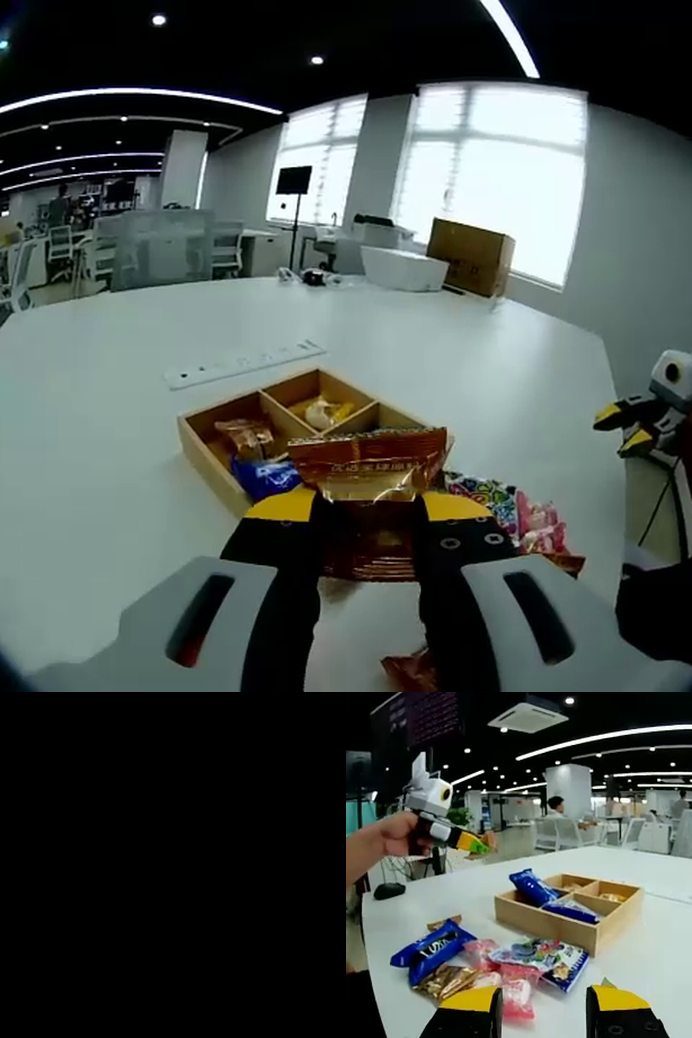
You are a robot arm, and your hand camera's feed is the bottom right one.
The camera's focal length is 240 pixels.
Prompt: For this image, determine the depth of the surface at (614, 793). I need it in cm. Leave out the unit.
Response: 384

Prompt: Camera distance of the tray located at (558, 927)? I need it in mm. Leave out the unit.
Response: 323

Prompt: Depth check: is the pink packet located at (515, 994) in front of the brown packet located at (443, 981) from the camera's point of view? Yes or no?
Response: yes

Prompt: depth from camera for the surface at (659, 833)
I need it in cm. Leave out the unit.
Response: 470

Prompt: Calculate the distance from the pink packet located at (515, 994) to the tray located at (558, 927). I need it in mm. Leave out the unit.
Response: 140

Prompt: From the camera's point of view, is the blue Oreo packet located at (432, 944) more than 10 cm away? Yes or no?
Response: yes

